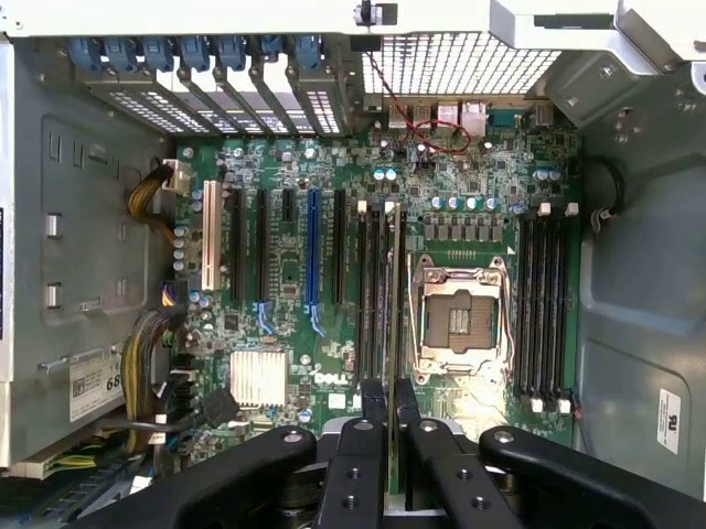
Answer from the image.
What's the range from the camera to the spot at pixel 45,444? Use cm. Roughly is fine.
I'd estimate 23 cm.
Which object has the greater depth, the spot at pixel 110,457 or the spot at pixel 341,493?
The spot at pixel 110,457 is the farther one.
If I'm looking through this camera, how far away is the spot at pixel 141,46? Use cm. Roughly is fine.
Maybe 23 cm.
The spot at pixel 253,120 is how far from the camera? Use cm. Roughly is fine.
Approximately 31 cm.
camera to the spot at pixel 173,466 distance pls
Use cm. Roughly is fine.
It's about 34 cm away.
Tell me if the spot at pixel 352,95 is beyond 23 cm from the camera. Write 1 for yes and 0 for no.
1
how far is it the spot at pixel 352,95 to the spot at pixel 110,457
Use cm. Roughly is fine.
Estimated: 30 cm.
